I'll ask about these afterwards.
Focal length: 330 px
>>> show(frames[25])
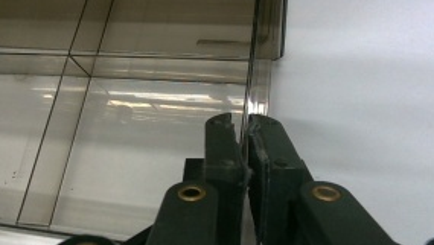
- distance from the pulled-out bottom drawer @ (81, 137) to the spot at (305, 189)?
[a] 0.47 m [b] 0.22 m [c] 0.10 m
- c
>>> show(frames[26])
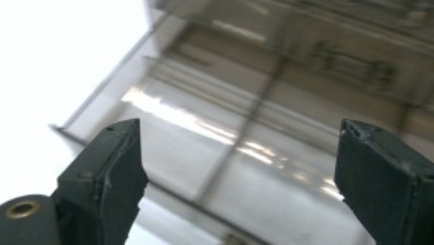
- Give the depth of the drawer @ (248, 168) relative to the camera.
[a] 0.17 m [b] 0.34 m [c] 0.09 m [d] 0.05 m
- a
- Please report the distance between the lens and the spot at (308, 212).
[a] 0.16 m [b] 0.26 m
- a
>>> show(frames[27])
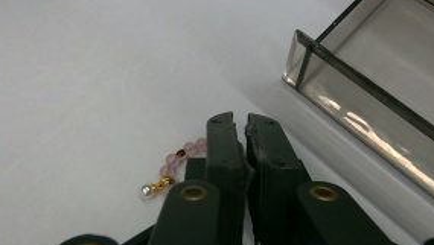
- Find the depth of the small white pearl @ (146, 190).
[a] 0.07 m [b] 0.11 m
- b
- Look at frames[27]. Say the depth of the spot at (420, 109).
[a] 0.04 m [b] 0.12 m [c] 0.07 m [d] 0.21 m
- b
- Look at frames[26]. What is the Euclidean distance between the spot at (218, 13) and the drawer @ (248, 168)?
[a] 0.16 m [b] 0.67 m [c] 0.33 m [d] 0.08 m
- d
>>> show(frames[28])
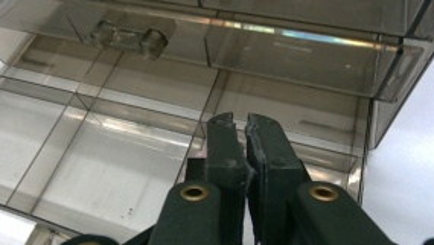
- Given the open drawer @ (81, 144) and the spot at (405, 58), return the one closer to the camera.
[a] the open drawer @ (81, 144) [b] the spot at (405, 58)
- b
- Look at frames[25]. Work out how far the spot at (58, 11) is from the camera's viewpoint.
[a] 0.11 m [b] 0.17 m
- b
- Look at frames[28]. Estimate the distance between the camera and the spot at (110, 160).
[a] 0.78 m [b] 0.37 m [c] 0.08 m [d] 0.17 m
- d
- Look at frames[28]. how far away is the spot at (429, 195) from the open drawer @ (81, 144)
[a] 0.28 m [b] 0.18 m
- b
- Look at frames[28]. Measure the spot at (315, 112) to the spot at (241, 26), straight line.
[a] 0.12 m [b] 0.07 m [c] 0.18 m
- b
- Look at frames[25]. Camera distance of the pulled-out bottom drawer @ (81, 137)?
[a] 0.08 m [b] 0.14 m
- b
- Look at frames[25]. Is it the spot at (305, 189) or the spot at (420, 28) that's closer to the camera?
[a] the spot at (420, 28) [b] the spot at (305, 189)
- b
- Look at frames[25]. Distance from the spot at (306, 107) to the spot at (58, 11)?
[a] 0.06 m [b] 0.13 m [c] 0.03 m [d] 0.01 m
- b
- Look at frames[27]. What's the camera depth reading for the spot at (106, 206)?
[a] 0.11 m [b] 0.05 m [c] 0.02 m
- a
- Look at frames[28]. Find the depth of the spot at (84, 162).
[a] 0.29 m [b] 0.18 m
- b
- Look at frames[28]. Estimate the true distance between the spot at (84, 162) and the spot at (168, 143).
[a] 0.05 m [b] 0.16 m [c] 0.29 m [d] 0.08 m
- a
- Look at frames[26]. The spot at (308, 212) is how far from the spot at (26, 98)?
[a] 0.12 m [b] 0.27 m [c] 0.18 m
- c
